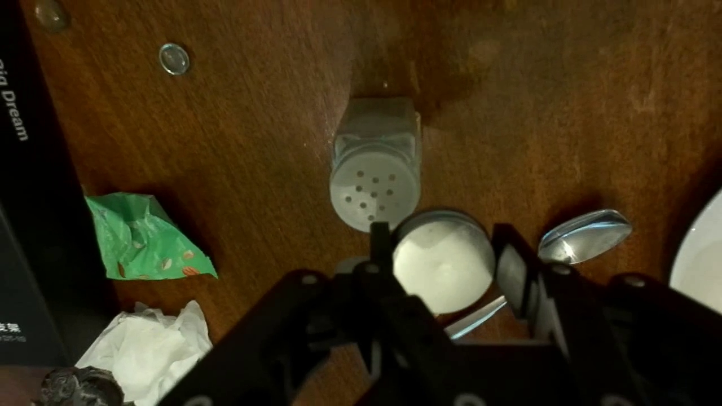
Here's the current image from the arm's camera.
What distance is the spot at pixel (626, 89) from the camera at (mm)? 254
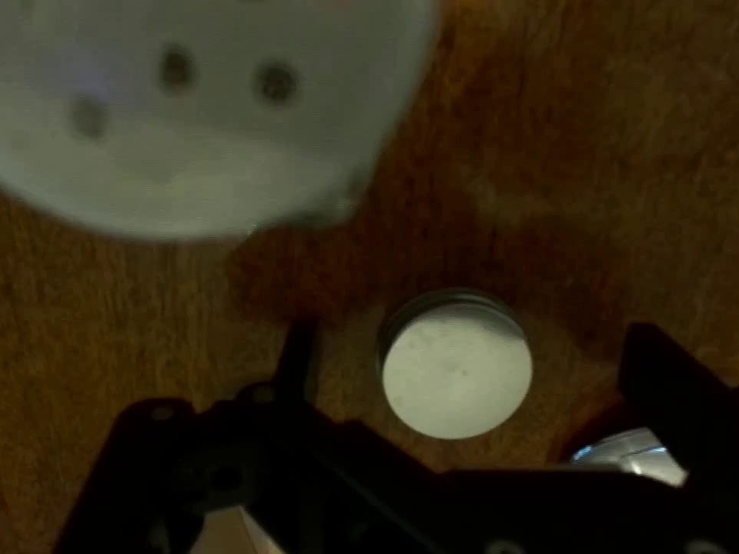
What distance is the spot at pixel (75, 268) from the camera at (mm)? 151
